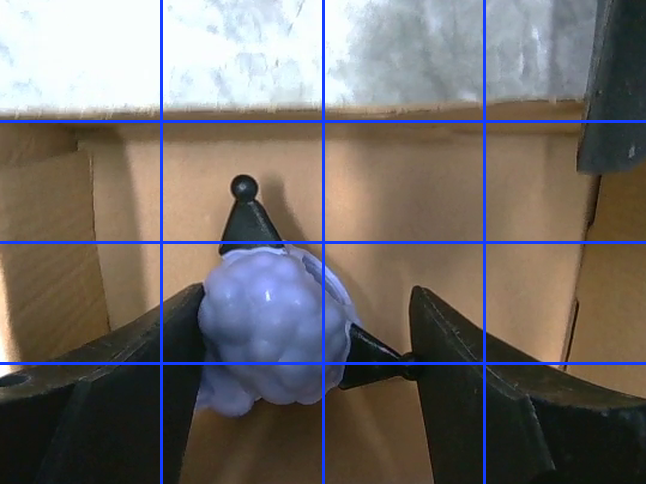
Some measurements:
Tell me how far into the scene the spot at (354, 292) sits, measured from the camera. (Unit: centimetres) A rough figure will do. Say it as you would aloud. Seventeen centimetres
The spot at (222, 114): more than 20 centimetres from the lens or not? Nope
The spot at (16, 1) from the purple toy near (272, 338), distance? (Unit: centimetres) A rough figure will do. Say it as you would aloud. Twelve centimetres
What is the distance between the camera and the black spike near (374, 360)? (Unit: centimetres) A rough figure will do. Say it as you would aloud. Thirteen centimetres
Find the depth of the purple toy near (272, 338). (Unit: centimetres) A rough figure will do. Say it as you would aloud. Twelve centimetres
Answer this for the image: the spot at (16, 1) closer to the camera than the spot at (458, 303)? Yep
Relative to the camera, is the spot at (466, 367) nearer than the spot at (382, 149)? Yep
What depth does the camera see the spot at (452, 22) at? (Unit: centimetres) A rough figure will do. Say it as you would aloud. Fifteen centimetres
